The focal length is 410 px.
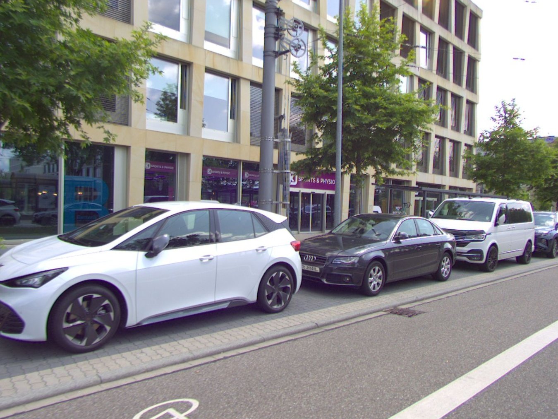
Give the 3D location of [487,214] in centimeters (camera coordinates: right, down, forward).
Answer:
(565, 13, 1170)

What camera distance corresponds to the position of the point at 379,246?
25.1 feet

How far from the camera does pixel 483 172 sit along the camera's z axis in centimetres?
2505

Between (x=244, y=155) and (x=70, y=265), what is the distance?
15553 mm

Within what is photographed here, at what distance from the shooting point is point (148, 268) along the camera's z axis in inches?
179

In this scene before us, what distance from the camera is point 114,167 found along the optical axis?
15182 mm

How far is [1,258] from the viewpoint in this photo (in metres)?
4.51

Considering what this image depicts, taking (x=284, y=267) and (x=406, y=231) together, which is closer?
(x=284, y=267)

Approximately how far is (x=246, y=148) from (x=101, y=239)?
1531cm

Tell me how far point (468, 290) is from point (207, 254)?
601 centimetres

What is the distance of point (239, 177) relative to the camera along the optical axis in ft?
63.9

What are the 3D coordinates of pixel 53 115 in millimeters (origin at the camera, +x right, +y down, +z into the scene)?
(-4476, -1788, 7822)

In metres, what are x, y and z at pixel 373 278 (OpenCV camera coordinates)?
(1.67, 1.19, 7.47)

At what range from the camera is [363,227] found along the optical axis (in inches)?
388

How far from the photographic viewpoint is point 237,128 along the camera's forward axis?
1915cm

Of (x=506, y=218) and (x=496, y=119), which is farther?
(x=496, y=119)

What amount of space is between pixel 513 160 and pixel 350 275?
22.4m

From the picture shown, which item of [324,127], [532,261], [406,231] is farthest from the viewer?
[324,127]

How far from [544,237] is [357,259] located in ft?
37.4

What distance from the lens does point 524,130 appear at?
24590mm

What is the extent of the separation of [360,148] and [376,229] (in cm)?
572

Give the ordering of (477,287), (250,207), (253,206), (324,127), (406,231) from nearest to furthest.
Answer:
(250,207) < (253,206) < (406,231) < (477,287) < (324,127)

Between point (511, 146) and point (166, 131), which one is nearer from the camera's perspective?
point (166, 131)
